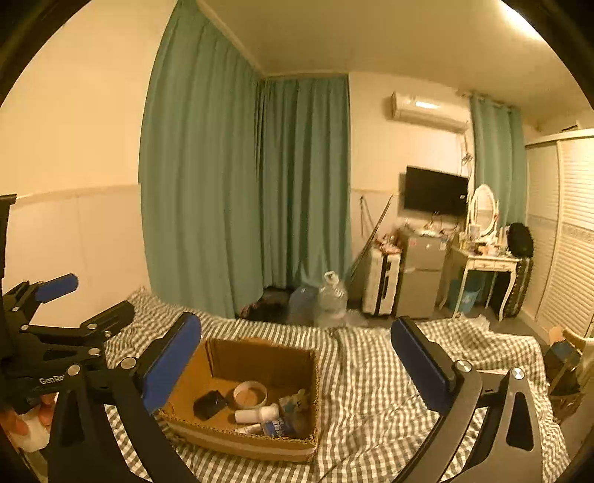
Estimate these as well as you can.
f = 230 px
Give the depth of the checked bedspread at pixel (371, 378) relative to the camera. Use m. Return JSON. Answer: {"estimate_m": 0.502}
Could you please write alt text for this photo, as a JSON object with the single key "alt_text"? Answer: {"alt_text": "A wide-angle view of a bedroom with black gripper jaws in the foreground, an open box of odds and ends on a checked bedspread, green curtains, and a vanity table by the far wall."}
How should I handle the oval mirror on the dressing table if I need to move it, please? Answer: Hold it firmly by its frame or base with both hands, and avoid pressing on or knocking the glass.
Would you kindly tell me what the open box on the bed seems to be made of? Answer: It seems to be made of brown cardboard.
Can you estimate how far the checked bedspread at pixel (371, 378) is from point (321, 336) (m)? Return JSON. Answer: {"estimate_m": 0.270}
